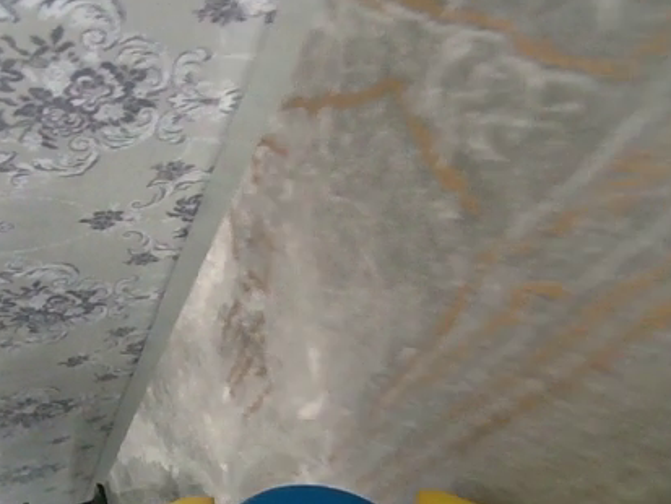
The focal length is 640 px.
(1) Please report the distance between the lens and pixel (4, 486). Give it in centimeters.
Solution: 42.5 centimeters
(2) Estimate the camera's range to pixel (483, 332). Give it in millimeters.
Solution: 89 millimeters
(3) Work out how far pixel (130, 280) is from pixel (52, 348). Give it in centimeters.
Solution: 6.2 centimeters
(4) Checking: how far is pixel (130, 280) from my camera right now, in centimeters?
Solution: 25.5 centimeters
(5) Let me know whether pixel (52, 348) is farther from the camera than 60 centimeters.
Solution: No
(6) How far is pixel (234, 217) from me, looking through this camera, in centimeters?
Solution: 15.8 centimeters
